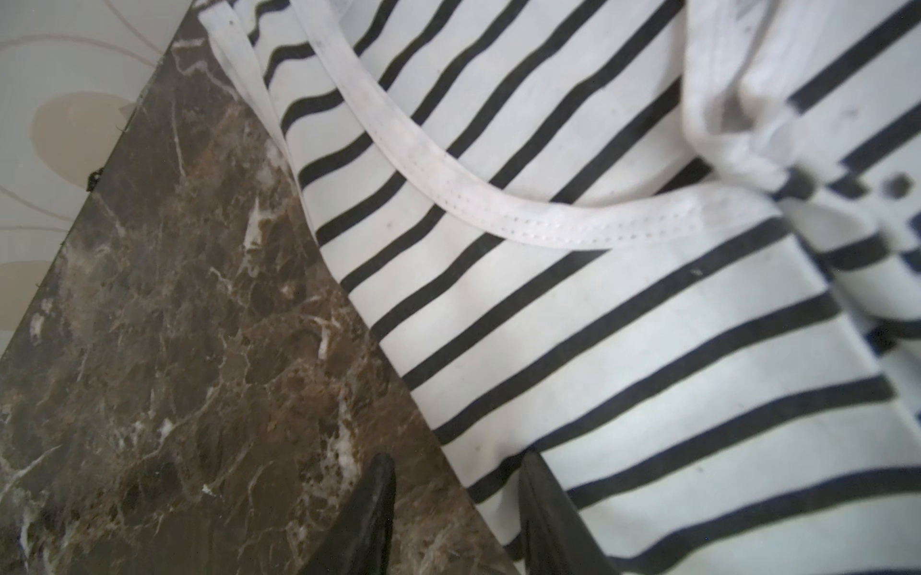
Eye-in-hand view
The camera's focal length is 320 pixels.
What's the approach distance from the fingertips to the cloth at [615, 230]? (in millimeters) about 20 mm
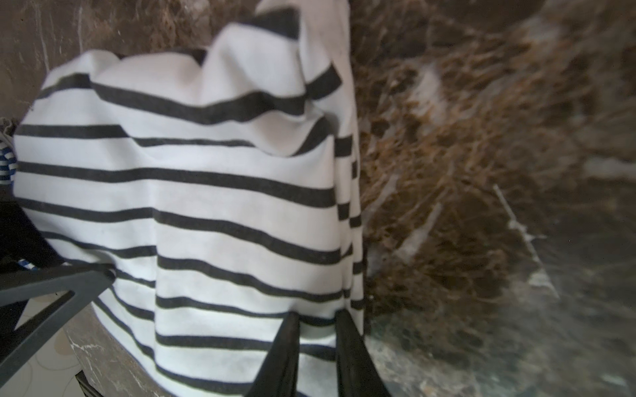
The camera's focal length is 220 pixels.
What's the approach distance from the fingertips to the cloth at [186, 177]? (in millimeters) about 17 mm
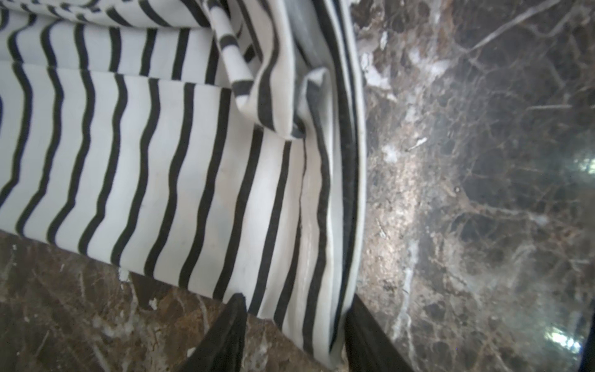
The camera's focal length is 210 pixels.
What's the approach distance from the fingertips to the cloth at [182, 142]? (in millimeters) about 39 mm
